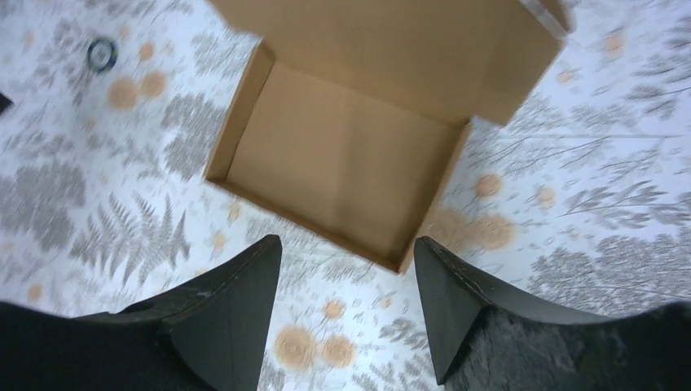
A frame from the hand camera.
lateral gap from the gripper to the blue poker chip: left: 27.6 centimetres
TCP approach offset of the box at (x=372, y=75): 17.8 centimetres
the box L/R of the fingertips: right
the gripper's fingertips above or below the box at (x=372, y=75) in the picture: below
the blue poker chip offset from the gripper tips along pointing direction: 29.5 centimetres
